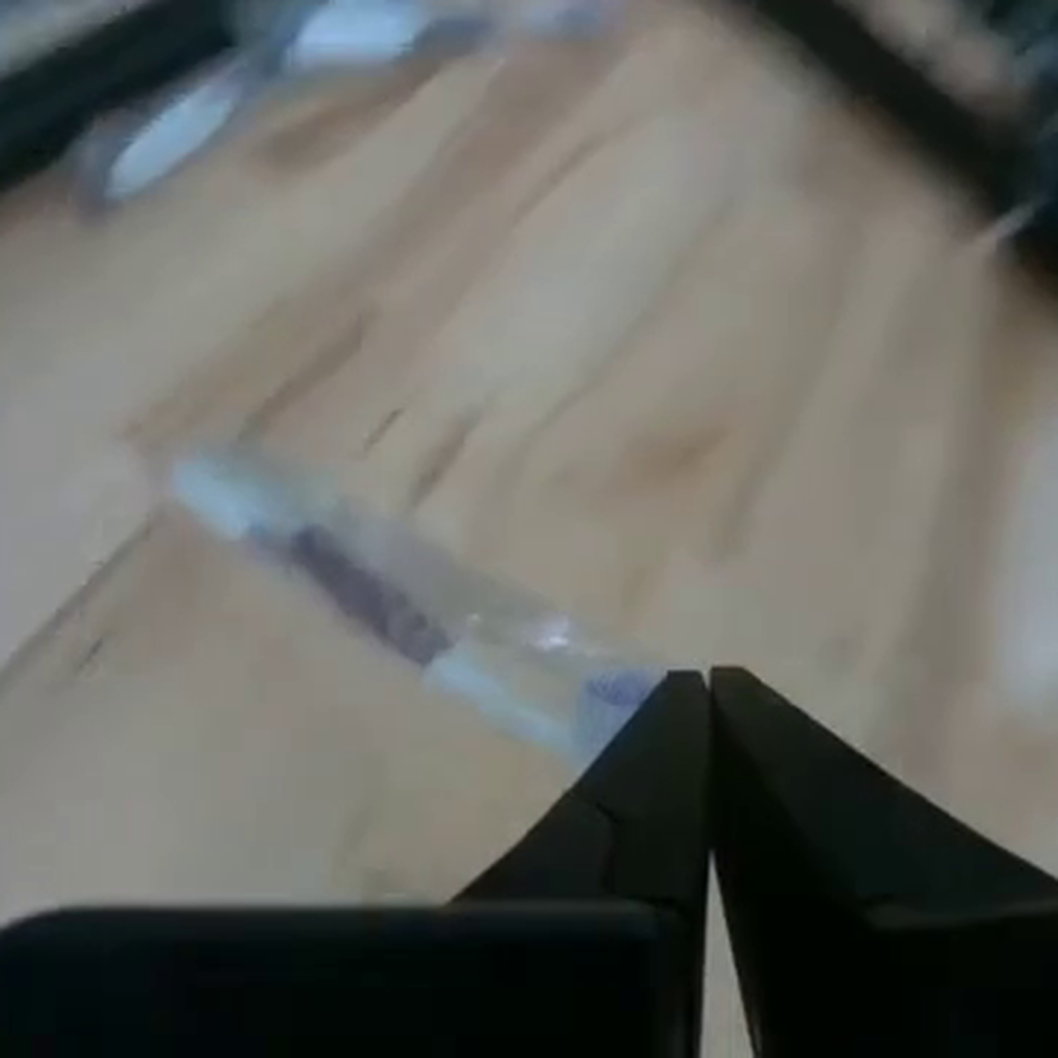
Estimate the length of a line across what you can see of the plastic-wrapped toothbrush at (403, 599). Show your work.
True span ≈ 3.3 cm
Edge pixels: (379, 642), (433, 547)
Span in pixels = √((433 − 379)² + (642 − 547)²) = 109 px
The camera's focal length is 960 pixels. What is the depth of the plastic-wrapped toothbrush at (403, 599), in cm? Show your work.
Distance from the camera = focal length × true span / span in pixels = 960 × 3.3 / 109 = 29.1 cm
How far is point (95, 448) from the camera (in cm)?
25.4
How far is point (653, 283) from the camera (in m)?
0.384
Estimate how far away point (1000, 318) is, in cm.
49.4
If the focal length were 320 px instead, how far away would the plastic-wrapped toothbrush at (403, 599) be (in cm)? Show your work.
Distance from the camera = focal length × true span / span in pixels = 320 × 3.3 / 109 = 9.7 cm
